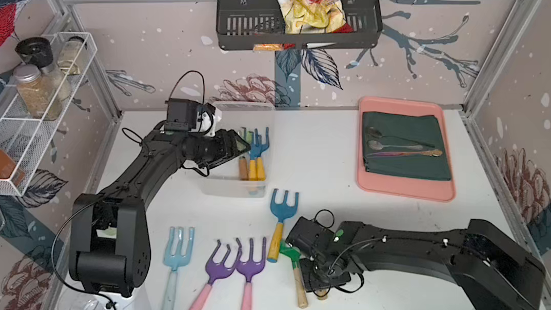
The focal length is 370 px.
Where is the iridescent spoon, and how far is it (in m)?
(437, 152), 1.107 m
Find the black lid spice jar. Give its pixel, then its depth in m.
(37, 52), 0.740 m
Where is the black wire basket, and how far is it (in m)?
(241, 20), 0.962 m
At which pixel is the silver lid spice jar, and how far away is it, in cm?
(43, 100), 74.2 cm
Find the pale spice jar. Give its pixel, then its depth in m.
(70, 58), 0.858 m
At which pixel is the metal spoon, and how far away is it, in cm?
(374, 144), 111.0 cm
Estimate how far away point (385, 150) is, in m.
1.122
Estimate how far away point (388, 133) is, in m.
1.155
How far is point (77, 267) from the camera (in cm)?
50.2
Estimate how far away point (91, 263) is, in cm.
50.3
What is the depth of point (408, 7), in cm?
103.9
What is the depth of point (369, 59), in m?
1.169
